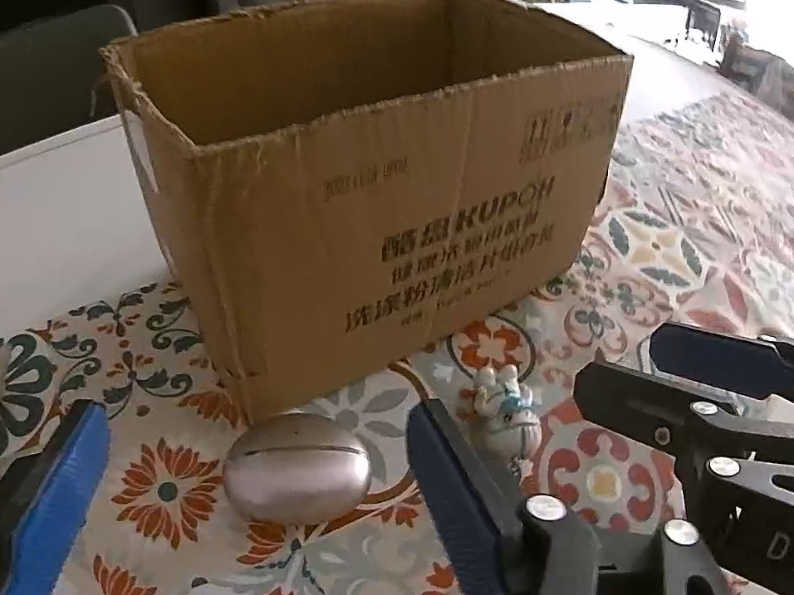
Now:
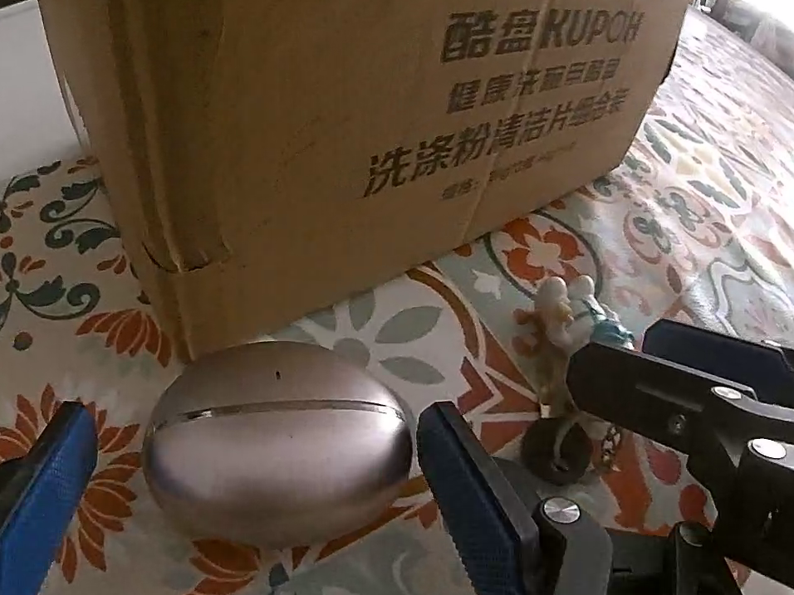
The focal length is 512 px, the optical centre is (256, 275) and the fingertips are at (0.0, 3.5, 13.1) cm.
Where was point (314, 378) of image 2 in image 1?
[317, 434]
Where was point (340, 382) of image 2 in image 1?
[332, 436]
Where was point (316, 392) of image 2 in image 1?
[318, 441]
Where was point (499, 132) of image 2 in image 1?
[435, 282]
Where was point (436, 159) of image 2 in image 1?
[390, 306]
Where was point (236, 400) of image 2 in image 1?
[273, 446]
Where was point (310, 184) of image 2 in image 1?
[312, 332]
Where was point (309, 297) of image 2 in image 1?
[322, 385]
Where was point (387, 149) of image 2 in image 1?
[356, 308]
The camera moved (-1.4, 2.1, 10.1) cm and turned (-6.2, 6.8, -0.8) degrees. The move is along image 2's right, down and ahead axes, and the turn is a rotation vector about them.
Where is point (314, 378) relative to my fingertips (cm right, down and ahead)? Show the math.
Same point in image 1: (317, 434)
Lens distortion: too large to triangulate
Depth by eye ≈ 11.7 cm
Right of the camera = (x - centre x) · depth / focal length = (314 - 256) · 11.7 / 512 = 1.3 cm
Down from the camera = (y - centre y) · depth / focal length = (378 - 275) · 11.7 / 512 = 2.4 cm
From the fingertips = (right, down, depth) - fingertips = (1.3, 2.4, 11.7) - (0.0, 3.5, 13.1) = (1.3, -1.1, -1.4) cm
Between the fingers? maybe
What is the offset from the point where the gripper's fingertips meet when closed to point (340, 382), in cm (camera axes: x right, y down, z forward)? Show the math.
Same point in image 1: (332, 436)
Lens distortion: small
With the camera's turn undone = (332, 436) rotated by (6.2, -6.8, 0.8) degrees = (268, 376)
Disparity in x = 268 - 340 = -72 px
Pixels from centre = 268 - 256 = 12 px
Depth = (focal length · move right - pixels from centre · move ahead) / disparity = (512 · (-1.4) - 12 · 10.1) / (-72) = (-716.8 - 121.2) / (-72) = -838 / (-72) = 11.6 cm
Right of the camera = (x - centre x) · depth / focal length = (340 - 256) · 11.6 / 512 = 1.9 cm
Down from the camera = (y - centre y) · depth / focal length = (382 - 275) · 11.6 / 512 = 2.4 cm
From the fingertips = (right, down, depth) - fingertips = (1.9, 2.4, 11.6) - (0.0, 3.5, 13.1) = (1.9, -1.1, -1.5) cm
Between the fingers? maybe
